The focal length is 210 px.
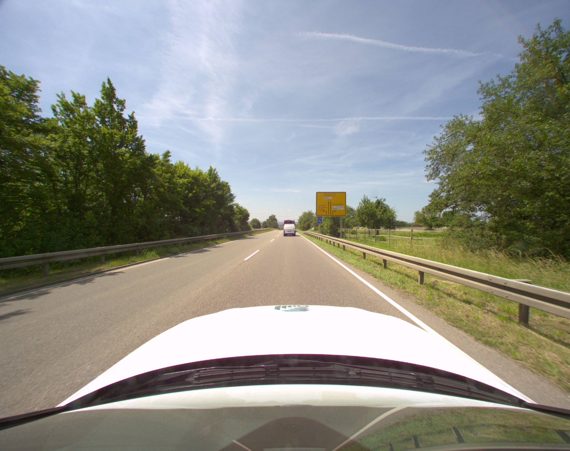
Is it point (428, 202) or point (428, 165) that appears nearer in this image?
point (428, 165)

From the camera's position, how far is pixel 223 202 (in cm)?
2927

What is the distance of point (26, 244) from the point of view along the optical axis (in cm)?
836

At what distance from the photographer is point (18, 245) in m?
9.08

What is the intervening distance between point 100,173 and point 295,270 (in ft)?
48.6

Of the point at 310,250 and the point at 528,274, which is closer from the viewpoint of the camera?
the point at 528,274

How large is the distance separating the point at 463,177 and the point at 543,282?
170 inches

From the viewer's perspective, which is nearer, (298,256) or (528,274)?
(528,274)

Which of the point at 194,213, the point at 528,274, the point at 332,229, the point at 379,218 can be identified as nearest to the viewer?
the point at 528,274

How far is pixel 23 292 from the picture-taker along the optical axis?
5248 millimetres

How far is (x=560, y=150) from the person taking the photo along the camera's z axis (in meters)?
5.78

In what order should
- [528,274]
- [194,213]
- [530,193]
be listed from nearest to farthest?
[528,274] → [530,193] → [194,213]

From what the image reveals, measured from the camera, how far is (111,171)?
11723 millimetres

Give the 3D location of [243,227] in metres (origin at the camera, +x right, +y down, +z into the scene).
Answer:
(-9.39, 0.70, 44.39)

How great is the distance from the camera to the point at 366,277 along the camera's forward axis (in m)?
6.14

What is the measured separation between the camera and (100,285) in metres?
5.92

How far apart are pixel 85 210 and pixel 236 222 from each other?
98.6ft

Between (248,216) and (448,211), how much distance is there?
3976cm

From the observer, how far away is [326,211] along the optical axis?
2684 cm

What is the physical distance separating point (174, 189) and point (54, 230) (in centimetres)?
847

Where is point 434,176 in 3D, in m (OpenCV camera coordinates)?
(5.77, -1.85, 8.44)

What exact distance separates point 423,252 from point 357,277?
452 cm

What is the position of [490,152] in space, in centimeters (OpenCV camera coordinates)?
(678, -236, 717)
